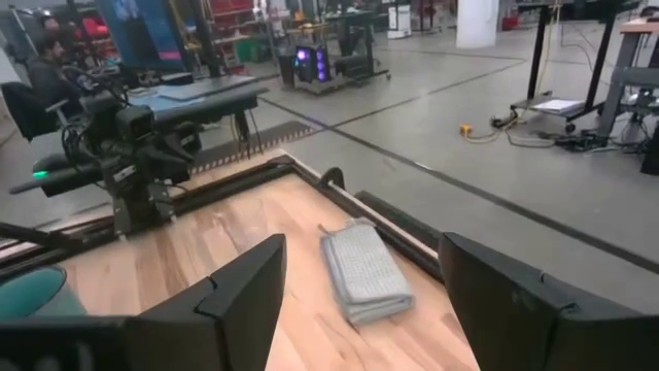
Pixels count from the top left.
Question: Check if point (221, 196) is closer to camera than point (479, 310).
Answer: no

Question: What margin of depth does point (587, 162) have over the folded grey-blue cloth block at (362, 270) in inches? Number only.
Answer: 72.2

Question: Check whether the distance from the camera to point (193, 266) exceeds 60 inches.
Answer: no

